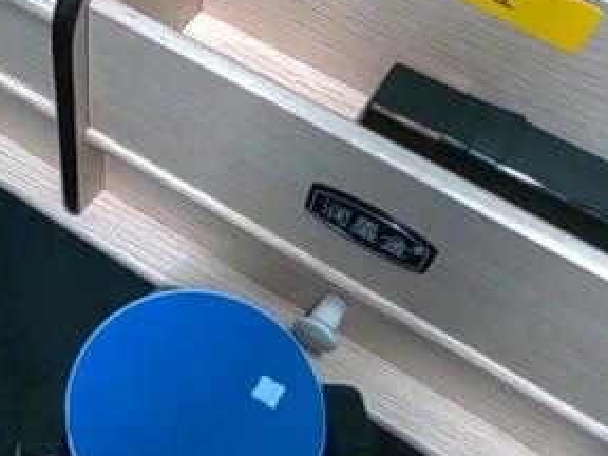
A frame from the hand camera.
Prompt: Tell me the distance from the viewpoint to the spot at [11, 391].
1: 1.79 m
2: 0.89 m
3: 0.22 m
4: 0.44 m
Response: 3

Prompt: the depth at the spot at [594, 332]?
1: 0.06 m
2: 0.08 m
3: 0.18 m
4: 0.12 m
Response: 3

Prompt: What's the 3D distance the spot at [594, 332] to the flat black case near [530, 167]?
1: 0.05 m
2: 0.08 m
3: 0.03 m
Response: 1

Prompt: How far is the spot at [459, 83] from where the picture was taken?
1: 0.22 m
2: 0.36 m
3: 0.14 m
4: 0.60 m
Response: 1

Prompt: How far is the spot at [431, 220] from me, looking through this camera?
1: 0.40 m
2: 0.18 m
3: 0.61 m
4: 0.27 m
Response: 2

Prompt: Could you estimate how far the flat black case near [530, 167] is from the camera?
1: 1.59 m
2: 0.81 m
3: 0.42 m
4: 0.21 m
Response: 4

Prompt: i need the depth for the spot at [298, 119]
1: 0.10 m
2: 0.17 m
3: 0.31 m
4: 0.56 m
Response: 2

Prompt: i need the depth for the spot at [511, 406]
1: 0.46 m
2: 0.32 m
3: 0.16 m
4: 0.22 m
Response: 4

